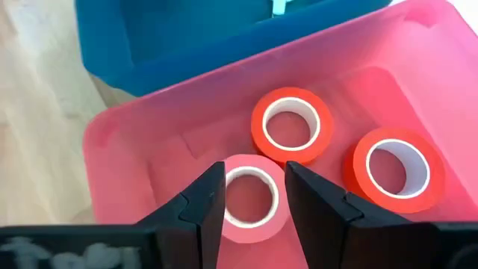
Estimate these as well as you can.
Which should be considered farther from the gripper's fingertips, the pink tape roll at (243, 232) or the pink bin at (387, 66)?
the pink bin
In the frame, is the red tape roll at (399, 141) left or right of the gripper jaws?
right
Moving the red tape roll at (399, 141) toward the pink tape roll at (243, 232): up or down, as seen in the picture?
down
